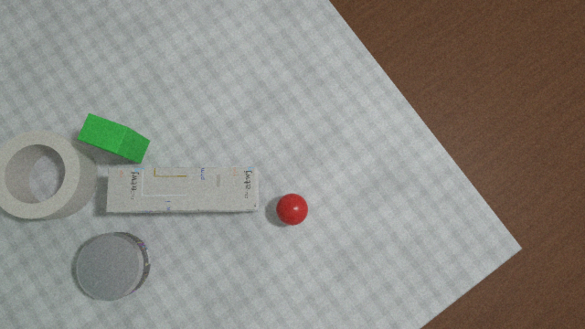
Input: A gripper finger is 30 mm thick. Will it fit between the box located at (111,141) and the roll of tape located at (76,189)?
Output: No.
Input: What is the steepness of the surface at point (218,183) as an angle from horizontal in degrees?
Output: 0
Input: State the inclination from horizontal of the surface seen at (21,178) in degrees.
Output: 90
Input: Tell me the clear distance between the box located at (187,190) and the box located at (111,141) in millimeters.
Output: 15
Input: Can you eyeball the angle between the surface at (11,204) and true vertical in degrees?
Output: 90
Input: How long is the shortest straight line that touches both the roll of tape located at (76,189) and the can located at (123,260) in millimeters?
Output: 51
